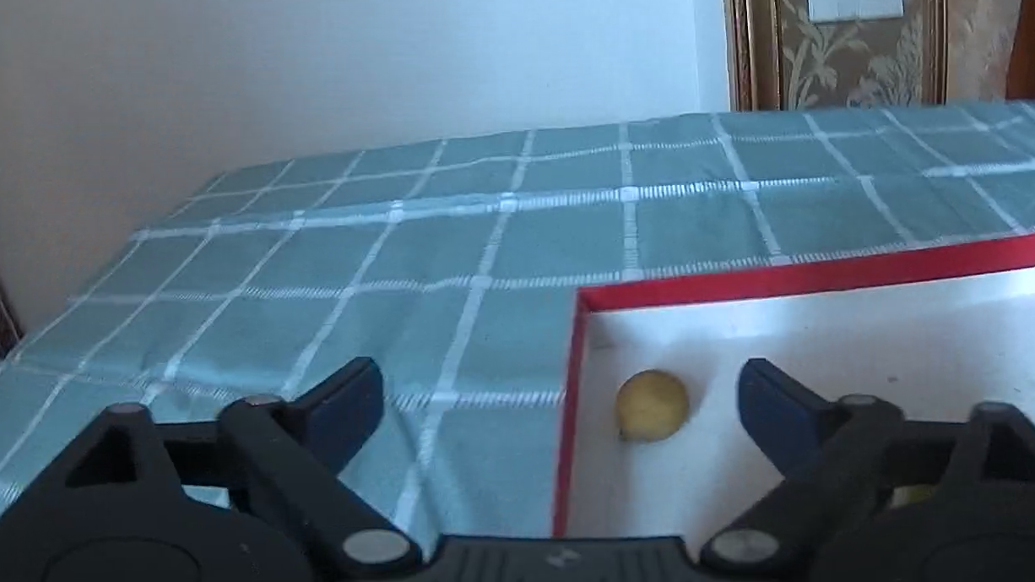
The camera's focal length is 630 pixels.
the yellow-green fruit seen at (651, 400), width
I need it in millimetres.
29
